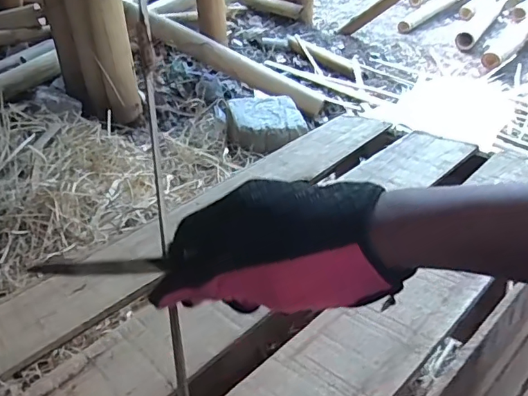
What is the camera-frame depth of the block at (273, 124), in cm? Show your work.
Edges: (227, 127), (309, 127)
Actual span across the view ≈ 22.7 cm
Span in the image = 309 - 227 = 82 px
Focal length ≈ 510 px
Depth = focal length · actual span / span in the image = 510 · 22.7 / 82 = 141.2 cm
